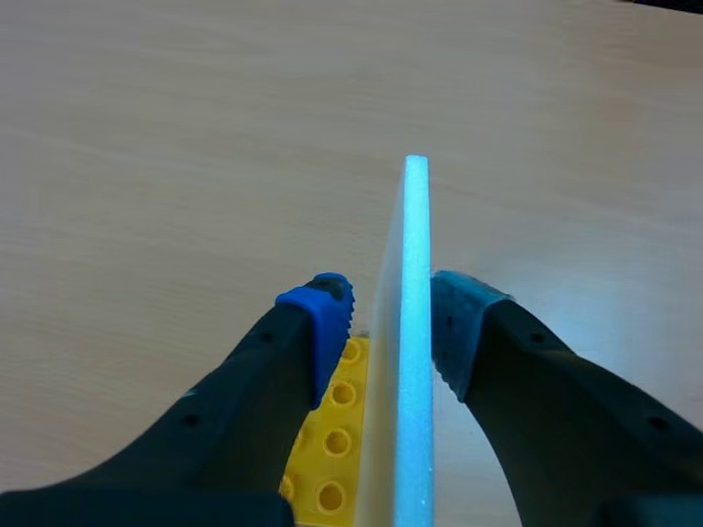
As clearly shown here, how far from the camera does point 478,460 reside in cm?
16.5

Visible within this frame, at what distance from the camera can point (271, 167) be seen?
0.769 ft

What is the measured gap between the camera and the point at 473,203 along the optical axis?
9.33 inches

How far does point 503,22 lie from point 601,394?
363 millimetres

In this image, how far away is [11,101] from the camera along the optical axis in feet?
0.785

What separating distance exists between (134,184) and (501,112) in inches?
8.94

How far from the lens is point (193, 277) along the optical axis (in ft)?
0.636

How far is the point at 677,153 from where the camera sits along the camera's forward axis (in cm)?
28.4

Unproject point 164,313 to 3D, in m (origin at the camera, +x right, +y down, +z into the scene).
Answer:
(-0.081, 0.018, 0.183)

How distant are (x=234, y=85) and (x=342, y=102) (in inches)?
2.67

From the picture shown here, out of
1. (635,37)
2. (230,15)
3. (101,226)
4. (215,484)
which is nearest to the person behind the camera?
(215,484)

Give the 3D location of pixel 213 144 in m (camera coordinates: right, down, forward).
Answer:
(-0.079, -0.071, 0.239)

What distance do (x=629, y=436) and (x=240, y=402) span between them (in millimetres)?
64

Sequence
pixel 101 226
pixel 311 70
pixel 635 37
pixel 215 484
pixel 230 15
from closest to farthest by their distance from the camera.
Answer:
pixel 215 484 → pixel 101 226 → pixel 311 70 → pixel 230 15 → pixel 635 37

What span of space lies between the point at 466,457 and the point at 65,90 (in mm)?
288

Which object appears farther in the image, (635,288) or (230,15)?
(230,15)

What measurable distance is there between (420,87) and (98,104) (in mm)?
198

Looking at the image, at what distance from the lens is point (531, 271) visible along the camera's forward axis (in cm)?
21.7

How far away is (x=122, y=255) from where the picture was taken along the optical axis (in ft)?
0.641

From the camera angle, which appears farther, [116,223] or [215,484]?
[116,223]

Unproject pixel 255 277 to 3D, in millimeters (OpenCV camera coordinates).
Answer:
(-46, 2, 197)

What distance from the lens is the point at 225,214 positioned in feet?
0.703
